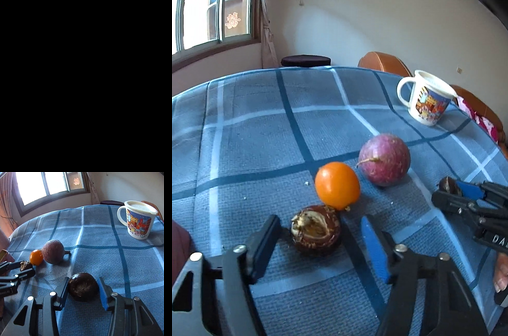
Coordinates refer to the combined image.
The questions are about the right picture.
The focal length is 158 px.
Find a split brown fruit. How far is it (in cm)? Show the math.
Location: (316, 234)
Edge pixels: (291, 233), (341, 225)
Size in the image = sqrt((341 - 291)^2 + (233 - 225)^2) = 51 px
Real size ≈ 3.5 cm
Distance = focal length * real size / size in the image = 158 * 3.5 / 51 = 10.8 cm
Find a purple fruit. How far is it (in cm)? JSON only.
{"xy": [385, 161], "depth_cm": 12.4}
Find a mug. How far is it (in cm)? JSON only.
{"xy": [427, 103], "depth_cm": 22.7}
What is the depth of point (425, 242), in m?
0.114
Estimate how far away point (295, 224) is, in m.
0.104
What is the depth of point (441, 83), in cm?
21.8
